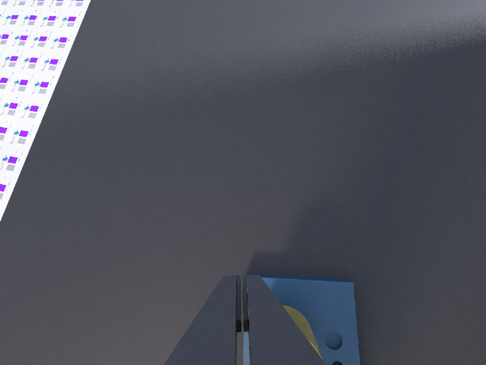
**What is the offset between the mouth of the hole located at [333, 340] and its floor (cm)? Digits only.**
0.5

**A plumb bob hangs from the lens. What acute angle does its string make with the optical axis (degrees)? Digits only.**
14

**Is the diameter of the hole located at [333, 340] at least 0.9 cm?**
yes

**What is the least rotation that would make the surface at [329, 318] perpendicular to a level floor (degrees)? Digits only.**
90

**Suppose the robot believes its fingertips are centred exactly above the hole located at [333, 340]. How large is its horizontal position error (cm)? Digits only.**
10.0

